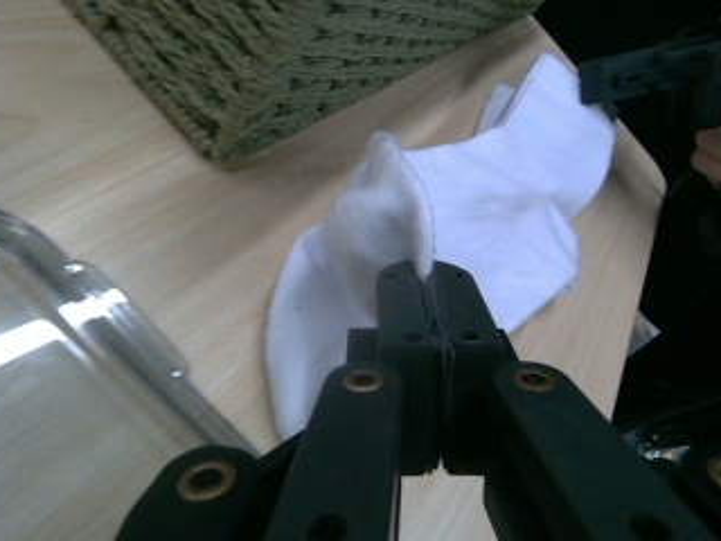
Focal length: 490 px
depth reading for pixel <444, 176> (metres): 0.227
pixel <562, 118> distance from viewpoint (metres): 0.288
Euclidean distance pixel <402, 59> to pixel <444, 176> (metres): 0.062
